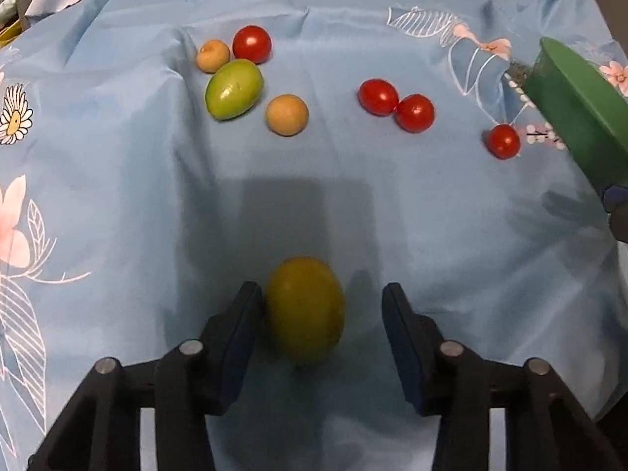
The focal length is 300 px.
Quick check: how far is the green fruit at (233, 88) from the blue flowered cloth at (99, 215)?

About 11.0cm, straight-line.

Need the closer of the yellow-green fruit at (305, 302) and the blue flowered cloth at (99, 215) to the camera.

The yellow-green fruit is closest.

I'm curious how wide the yellow-green fruit at (305, 302) is.

Around 3.0cm, I'd say.

